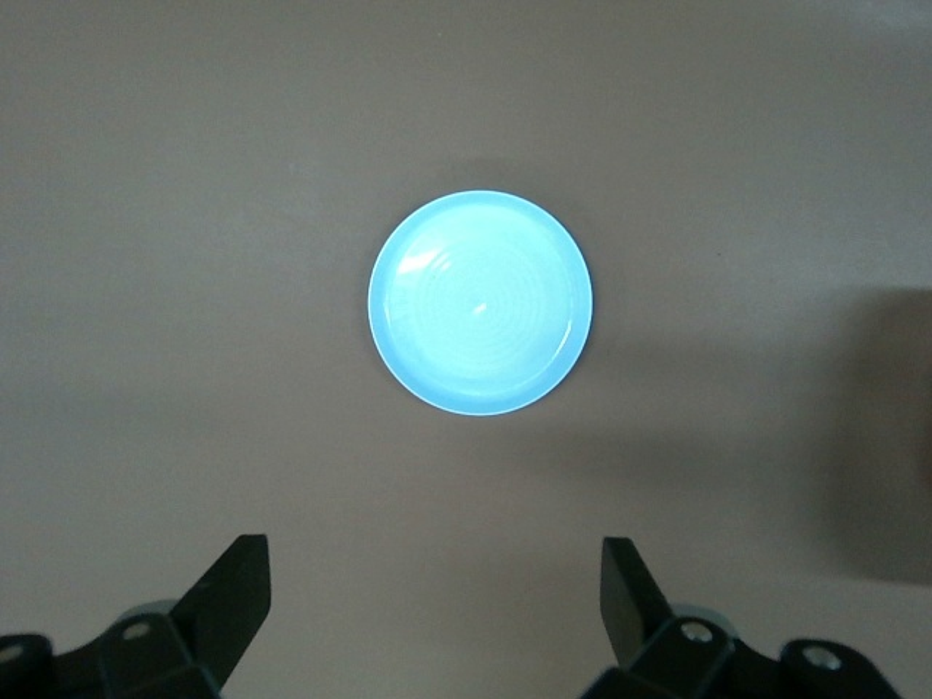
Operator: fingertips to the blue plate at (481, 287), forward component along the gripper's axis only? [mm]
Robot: 323 millimeters
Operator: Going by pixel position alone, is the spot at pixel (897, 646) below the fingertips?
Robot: yes
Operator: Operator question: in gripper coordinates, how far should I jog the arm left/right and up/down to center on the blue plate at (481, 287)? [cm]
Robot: right 1.9 centimeters and up 9.2 centimeters
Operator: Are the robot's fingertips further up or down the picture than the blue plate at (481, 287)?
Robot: down
